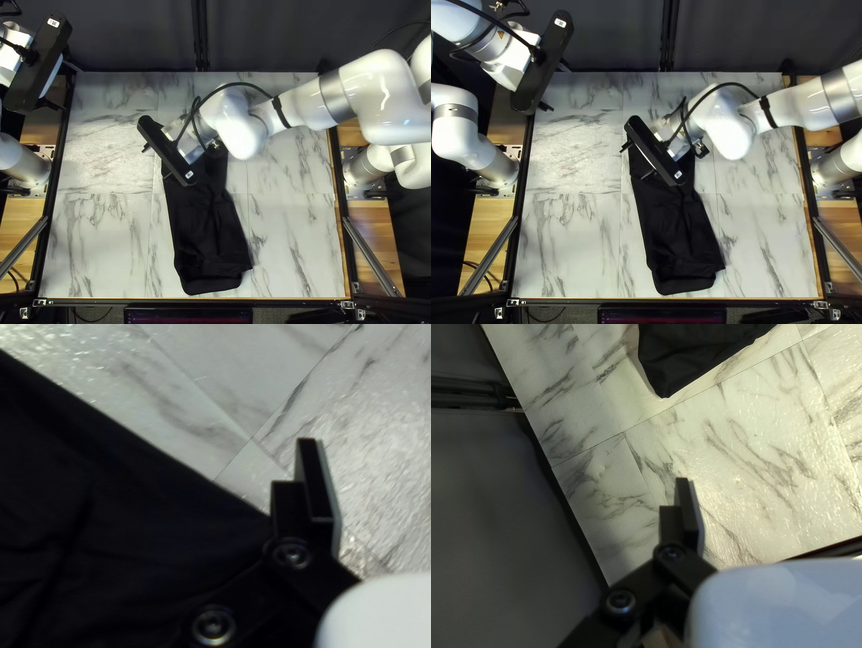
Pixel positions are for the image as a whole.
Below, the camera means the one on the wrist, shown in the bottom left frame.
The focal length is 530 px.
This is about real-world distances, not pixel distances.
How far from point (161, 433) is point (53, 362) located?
0.251 feet

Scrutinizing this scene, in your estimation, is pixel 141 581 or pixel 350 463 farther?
pixel 350 463

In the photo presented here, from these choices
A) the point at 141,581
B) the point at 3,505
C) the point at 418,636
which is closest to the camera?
the point at 418,636

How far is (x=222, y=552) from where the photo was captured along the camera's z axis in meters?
0.317

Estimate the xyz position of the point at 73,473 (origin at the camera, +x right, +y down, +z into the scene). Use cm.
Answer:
(-7.8, -0.7, 29.8)

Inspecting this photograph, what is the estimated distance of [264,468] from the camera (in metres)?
0.349

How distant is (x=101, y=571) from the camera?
0.302 m

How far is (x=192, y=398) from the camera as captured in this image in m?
0.340

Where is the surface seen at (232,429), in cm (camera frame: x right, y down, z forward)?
(1.2, -3.8, 34.6)

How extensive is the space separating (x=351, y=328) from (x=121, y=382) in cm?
17.5

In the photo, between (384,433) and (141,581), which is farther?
(384,433)

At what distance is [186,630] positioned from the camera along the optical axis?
3.70 inches

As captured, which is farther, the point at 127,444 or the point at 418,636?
the point at 127,444

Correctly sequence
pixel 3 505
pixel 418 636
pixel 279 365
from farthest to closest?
pixel 279 365
pixel 3 505
pixel 418 636

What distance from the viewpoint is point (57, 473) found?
293mm

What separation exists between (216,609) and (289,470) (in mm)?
263

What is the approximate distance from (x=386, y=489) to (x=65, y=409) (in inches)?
8.84

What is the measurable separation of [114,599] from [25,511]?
0.067 metres

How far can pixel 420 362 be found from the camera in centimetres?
39.3

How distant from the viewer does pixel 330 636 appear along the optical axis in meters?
0.072

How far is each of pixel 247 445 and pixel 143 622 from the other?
5.00 inches

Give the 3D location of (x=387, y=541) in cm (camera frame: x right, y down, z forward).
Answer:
(12.2, 3.9, 36.9)

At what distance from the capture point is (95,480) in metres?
0.315
